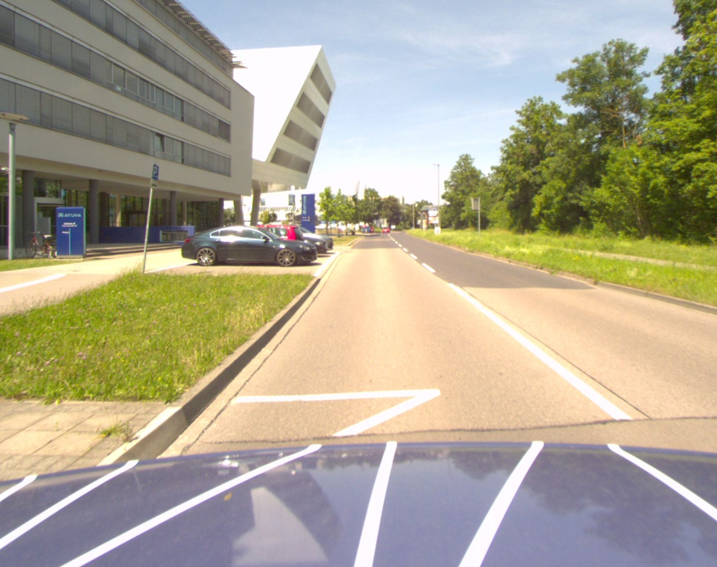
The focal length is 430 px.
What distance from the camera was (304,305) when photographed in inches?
356

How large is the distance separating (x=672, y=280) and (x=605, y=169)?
1209 inches

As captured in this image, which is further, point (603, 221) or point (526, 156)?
point (526, 156)

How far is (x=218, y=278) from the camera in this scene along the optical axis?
39.7 feet

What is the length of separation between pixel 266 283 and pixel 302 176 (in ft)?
193

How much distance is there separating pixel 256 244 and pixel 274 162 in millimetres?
44949

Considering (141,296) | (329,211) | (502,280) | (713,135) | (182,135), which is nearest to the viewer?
(141,296)

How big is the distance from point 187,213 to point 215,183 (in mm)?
12244

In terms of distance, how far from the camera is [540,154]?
48990 mm

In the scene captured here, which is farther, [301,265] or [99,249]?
[99,249]

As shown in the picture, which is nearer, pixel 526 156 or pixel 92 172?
pixel 92 172

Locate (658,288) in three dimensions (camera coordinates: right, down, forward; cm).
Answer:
(636, 12, 873)

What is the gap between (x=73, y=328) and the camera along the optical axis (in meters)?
6.50

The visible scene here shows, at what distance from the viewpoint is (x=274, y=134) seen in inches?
2139

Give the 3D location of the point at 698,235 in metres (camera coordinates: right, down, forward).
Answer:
(19.05, -2.65, 22.59)

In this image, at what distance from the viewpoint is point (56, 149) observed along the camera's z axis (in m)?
22.3

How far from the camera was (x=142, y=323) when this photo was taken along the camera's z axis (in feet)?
23.1

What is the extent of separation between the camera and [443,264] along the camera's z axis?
1663 cm

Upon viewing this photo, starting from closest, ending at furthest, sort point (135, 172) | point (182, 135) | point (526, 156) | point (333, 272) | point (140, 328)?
point (140, 328)
point (333, 272)
point (135, 172)
point (182, 135)
point (526, 156)

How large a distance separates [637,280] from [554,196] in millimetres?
35839

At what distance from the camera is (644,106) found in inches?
1363

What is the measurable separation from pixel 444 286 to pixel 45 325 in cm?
772

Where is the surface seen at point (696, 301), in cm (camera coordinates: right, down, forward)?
(623, 34, 759)
